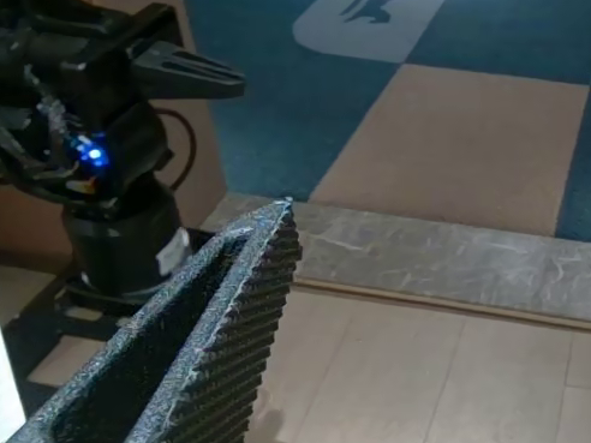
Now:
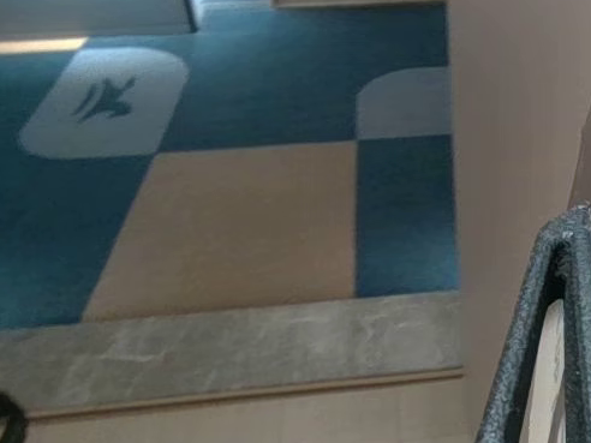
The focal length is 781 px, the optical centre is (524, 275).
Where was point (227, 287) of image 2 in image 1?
[439, 200]
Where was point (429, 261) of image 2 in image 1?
out of view
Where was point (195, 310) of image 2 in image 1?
[406, 214]
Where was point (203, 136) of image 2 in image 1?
[448, 55]
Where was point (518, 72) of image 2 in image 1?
out of view
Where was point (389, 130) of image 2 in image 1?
out of view
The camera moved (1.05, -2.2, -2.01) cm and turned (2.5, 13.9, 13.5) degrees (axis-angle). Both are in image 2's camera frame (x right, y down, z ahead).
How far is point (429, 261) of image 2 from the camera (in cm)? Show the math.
Match in image 1: out of view, so can't triangulate
Depth ≈ 169.4 cm
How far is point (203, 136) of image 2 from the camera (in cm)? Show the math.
Match in image 1: (448, 55)
Lens distortion: small
Corrected for the turn = (448, 55) rotated by (-2.5, -13.9, -13.5) degrees = (203, 127)
Shift in y = 127 − 136 = -9 px, too small to triangulate
Depth ≈ 215.0 cm
